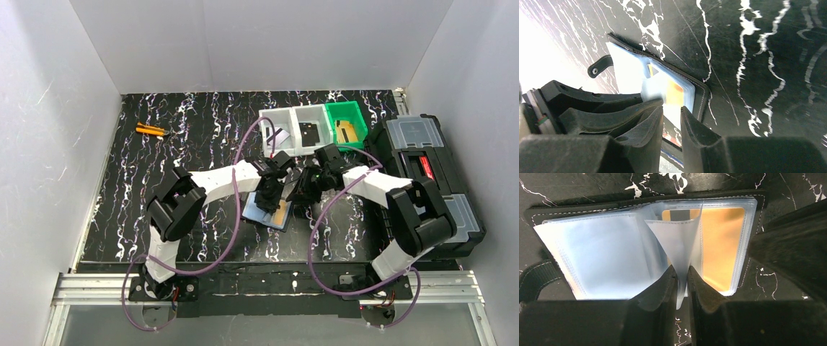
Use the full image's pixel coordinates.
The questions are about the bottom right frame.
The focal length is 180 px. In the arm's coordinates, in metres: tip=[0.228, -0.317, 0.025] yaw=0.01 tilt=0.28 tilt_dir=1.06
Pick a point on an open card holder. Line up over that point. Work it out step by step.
Open card holder: pixel (593, 249)
Going straight down, the gripper lands at: (681, 268)
Offset right in the picture ≈ -0.062 m
Offset up in the picture ≈ 0.026 m
Picture right, in the arm's axes = (cos(yaw), sin(yaw)) = (cos(0.01), sin(0.01)) = (1.000, 0.010)
Picture up, in the arm's axes = (-sin(yaw), cos(yaw)) = (-0.010, 1.000)
Move = offset right · picture right + offset up · picture up = -0.062 · (1.000, 0.010) + 0.026 · (-0.010, 1.000) = (-0.062, 0.025) m
New position = tip + move = (0.228, -0.317) + (-0.062, 0.025) = (0.166, -0.292) m
Distance to move = √((-0.062)² + 0.025²) = 0.067 m
Lined up before moving (within 0.02 m)? 0.067 ≥ 0.02, so no
